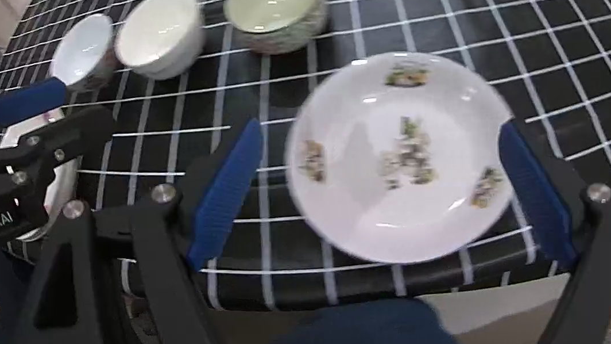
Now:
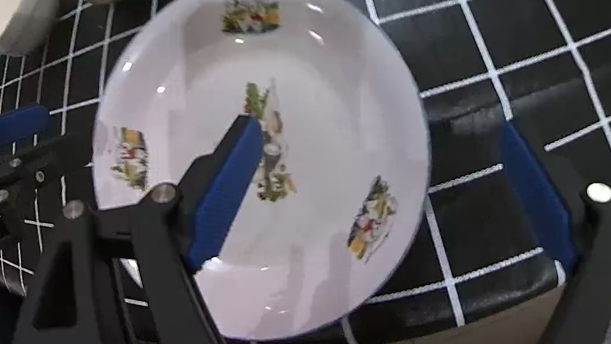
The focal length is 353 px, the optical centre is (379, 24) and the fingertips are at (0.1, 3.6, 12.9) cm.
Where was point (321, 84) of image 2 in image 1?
[450, 120]
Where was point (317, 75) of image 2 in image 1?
[447, 114]
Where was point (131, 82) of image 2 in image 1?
[319, 111]
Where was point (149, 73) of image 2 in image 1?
[331, 106]
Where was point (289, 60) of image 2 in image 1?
[428, 104]
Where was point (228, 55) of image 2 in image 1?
[387, 99]
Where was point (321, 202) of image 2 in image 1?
[453, 184]
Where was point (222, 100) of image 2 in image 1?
[383, 126]
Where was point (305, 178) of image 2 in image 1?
[444, 171]
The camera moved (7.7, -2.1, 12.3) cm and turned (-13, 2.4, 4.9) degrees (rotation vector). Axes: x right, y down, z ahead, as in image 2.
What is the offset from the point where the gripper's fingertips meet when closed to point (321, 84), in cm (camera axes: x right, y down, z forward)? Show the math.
Match in image 1: (450, 120)
Lens distortion: small
Without the rotation = (450, 120) rotated by (13, -2.4, -4.9) degrees = (437, 32)
Parallax in x = 437 - 321 = 116 px
Pixels from centre = 437 - 379 = 58 px
Depth = (focal length * move right - pixels from centre * move ahead) / parallax = (353 * 7.7 - 58 * 12.3) / 116 = (2718.1 - 713.4) / 116 = 2004.7 / 116 = 17.3 cm
Right of the camera = (x - centre x) * depth / focal length = (321 - 379) * 17.3 / 353 = -2.8 cm
Down from the camera = (y - centre y) * depth / focal length = (84 - 24) * 17.3 / 353 = 2.9 cm
From the fingertips = (right, down, depth) - fingertips = (-2.8, 2.9, 17.3) - (0.1, 3.6, 12.9) = (-2.9, -0.7, 4.4) cm
Would the fingertips close on that exact spot? no
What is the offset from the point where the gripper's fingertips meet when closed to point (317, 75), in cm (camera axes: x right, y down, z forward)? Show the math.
Match in image 1: (447, 114)
Lens distortion: small
Without the rotation = (447, 114) rotated by (13, -2.4, -4.9) degrees = (434, 27)
Parallax in x = 434 - 317 = 117 px
Pixels from centre = 434 - 379 = 55 px
Depth = (focal length * move right - pixels from centre * move ahead) / parallax = (353 * 7.7 - 55 * 12.3) / 117 = (2718.1 - 676.5) / 117 = 2041.6 / 117 = 17.4 cm
Right of the camera = (x - centre x) * depth / focal length = (317 - 379) * 17.4 / 353 = -3.1 cm
Down from the camera = (y - centre y) * depth / focal length = (75 - 24) * 17.4 / 353 = 2.5 cm
From the fingertips = (right, down, depth) - fingertips = (-3.1, 2.5, 17.4) - (0.1, 3.6, 12.9) = (-3.2, -1.1, 4.5) cm
Would the fingertips close on that exact spot? no
